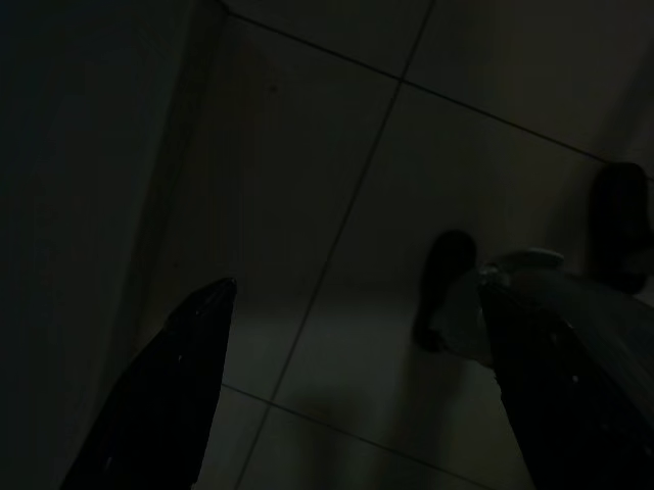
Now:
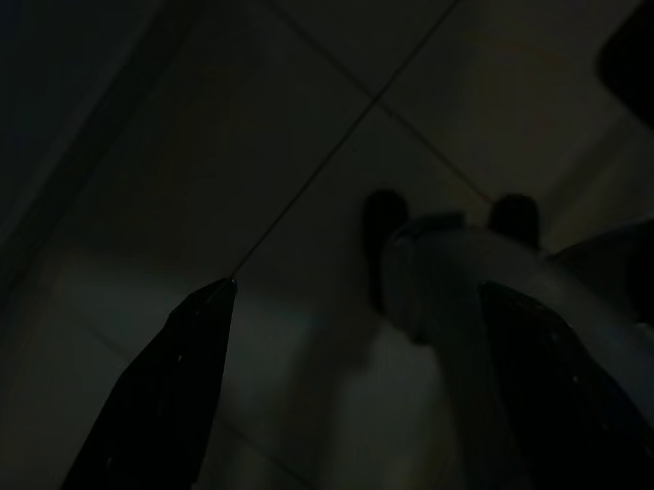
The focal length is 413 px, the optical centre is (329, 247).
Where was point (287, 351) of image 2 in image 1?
[395, 349]
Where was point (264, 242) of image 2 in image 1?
[343, 252]
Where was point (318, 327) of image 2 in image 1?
[418, 318]
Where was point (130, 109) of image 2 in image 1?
[188, 169]
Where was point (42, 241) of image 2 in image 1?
[148, 308]
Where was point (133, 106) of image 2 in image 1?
[189, 165]
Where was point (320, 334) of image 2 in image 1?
[422, 324]
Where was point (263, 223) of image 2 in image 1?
[336, 234]
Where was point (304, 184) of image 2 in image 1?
[364, 186]
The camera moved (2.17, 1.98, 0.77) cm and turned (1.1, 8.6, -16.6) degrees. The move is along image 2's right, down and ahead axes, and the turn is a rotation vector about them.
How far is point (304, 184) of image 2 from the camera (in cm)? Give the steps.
In image 1: (364, 186)
Lens distortion: small
Corrected for the turn = (364, 186) rotated by (-1.1, -8.6, 16.6) degrees = (317, 198)
Disparity in y = 198 - 184 = 14 px
Pixels from centre = 198 - 247 = -49 px
Depth = (focal length * move down - pixels from centre * move ahead) / disparity = (413 * 1.98 - (-49) * 0.77) / 14 = (817.74 - (-37.73)) / 14 = 855.47 / 14 = 61.1 cm
